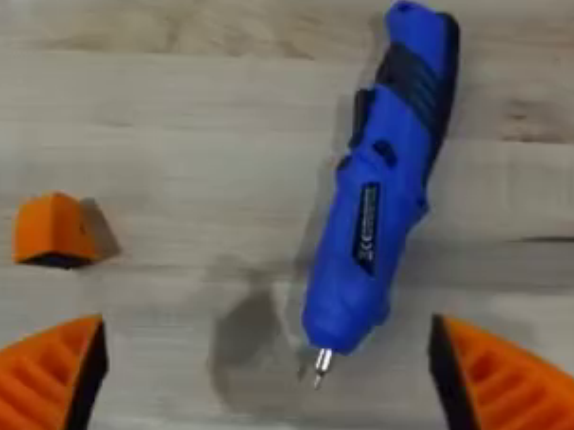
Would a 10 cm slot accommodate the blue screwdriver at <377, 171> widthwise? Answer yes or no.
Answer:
Yes.
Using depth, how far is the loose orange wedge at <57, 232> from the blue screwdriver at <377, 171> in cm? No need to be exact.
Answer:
Roughly 18 cm.
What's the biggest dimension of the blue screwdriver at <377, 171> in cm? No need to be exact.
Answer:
Roughly 20 cm.
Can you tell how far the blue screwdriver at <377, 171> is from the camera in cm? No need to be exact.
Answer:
Roughly 39 cm.
